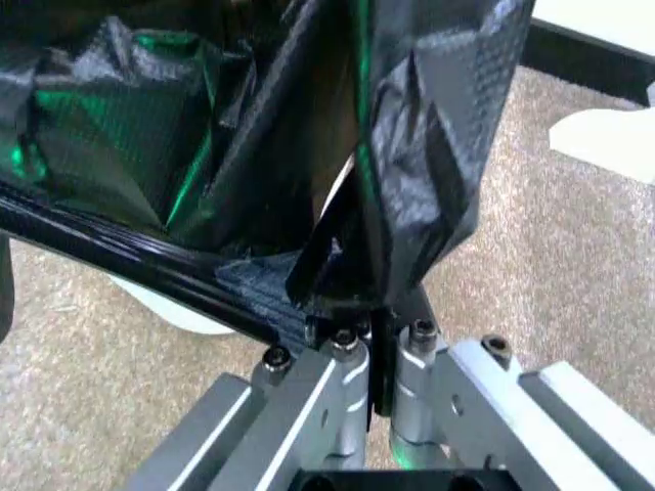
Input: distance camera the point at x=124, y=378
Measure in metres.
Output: 0.285 metres
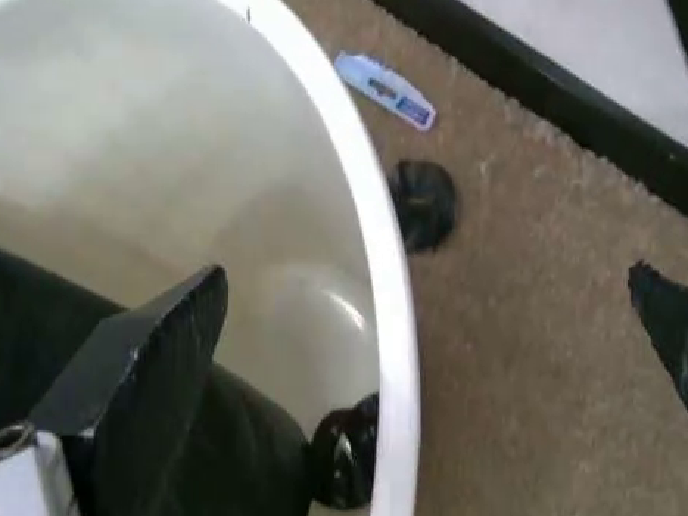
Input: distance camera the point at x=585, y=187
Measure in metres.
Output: 0.384 metres
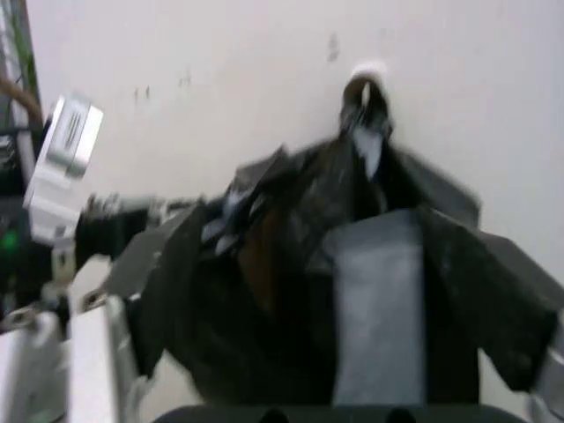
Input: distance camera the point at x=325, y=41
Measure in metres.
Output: 0.456 metres
